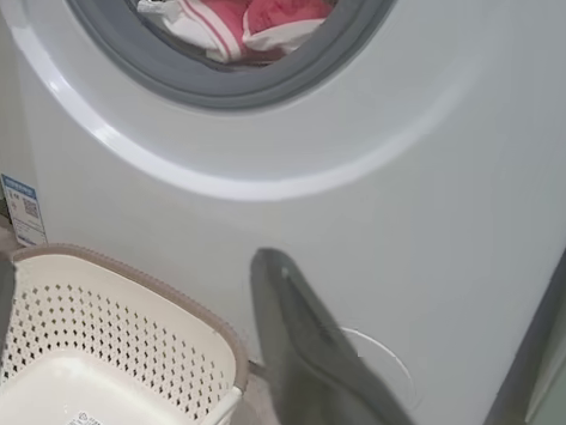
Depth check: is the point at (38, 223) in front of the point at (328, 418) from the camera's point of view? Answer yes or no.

No.

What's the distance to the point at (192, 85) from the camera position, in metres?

The camera is 0.536 m from the point at (192, 85).

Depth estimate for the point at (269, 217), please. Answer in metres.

0.544 m, roughly.

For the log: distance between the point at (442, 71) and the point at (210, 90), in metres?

Around 0.195 m.

